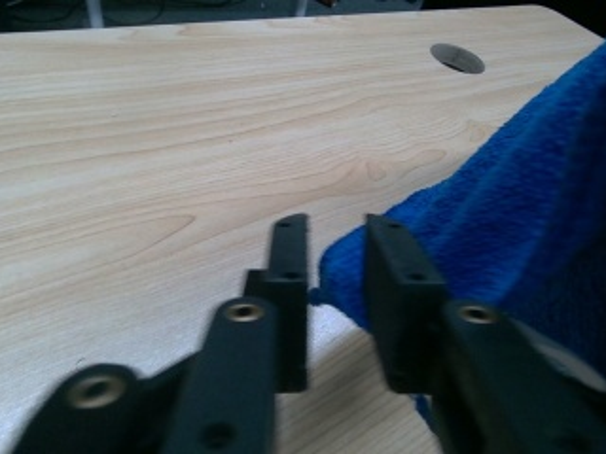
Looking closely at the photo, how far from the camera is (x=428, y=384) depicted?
0.260ft

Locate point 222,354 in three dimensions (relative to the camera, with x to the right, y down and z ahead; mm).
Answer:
(-12, 19, 60)

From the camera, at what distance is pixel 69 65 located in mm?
238

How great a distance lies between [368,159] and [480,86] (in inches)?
6.18

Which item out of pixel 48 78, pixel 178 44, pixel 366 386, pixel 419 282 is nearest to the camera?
pixel 419 282

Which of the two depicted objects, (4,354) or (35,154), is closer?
(4,354)

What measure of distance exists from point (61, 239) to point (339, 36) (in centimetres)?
26.8

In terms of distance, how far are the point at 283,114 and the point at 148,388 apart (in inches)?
8.33

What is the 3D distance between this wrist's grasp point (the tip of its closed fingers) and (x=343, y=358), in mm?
61

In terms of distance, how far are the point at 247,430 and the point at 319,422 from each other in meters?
0.10

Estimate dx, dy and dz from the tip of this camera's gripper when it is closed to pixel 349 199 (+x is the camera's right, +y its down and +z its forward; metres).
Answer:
(0.016, -0.022, 0.100)

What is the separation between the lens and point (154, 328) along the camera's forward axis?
148mm

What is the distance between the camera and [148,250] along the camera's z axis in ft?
0.55

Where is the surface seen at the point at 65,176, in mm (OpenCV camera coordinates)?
(-108, -23, 184)

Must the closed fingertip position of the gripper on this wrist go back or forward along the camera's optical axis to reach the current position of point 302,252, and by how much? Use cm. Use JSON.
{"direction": "back", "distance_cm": 2.5}

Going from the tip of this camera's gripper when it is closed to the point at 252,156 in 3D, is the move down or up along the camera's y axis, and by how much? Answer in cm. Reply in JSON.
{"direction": "up", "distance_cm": 4.6}

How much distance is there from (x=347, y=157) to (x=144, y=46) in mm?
155

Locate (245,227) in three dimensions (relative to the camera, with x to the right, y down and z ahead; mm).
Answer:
(-26, 0, 187)

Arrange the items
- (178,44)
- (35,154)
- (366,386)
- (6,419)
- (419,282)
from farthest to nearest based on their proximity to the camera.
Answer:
(178,44) → (35,154) → (366,386) → (6,419) → (419,282)

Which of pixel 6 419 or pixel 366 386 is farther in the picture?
pixel 366 386

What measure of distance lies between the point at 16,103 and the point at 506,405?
0.820 ft

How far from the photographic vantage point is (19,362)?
13.1 centimetres

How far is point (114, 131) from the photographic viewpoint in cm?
21.0

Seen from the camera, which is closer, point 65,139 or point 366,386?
point 366,386

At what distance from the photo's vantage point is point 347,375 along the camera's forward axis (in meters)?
0.15

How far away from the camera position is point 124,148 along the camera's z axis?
0.20 meters

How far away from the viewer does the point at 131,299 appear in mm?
153
